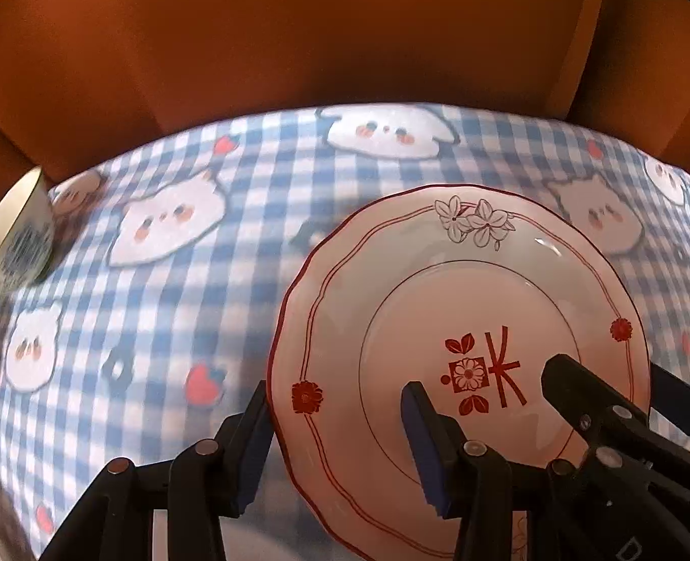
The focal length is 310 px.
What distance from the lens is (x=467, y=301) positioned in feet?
0.45

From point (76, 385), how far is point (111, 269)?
0.09 m

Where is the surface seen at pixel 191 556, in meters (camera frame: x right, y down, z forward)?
(-0.027, 0.047, 0.033)

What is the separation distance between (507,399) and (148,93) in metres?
0.35

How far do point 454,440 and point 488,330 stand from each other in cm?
7.0

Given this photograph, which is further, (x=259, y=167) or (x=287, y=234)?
(x=259, y=167)

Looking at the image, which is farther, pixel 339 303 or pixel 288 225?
pixel 288 225

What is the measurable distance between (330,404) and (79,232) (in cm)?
27.3

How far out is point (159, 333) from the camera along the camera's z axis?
0.502ft

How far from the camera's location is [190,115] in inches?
9.37

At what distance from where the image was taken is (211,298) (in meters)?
0.16

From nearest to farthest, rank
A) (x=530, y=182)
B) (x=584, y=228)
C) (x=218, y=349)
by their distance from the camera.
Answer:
(x=218, y=349), (x=584, y=228), (x=530, y=182)

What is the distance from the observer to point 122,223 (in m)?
0.20

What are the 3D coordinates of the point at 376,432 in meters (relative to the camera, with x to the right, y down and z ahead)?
(0.012, 0.059, 0.111)

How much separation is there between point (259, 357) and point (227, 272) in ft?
0.18

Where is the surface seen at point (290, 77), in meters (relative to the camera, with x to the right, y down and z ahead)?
(-0.044, -0.172, 0.219)

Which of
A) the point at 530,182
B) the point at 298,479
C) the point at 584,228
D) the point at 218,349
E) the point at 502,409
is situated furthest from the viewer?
the point at 530,182

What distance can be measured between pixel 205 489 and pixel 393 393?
0.281ft

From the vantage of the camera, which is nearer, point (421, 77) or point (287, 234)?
point (287, 234)

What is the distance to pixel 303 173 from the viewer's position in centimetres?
20.6

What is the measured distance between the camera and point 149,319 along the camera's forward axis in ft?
0.52

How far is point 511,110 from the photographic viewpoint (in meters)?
0.23

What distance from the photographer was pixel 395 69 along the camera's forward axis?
0.696 ft
